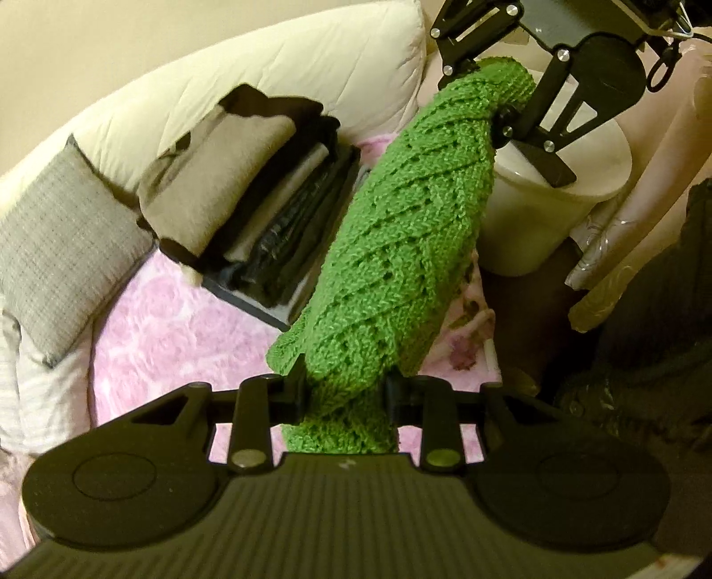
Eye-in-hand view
Estimate the camera's range to the white round bin. Use inches. Round it. Tell me briefly.
Approximately 23 inches.
The spot at 481,141 — depth in inches? Round it. Tell me briefly.
Approximately 5 inches.
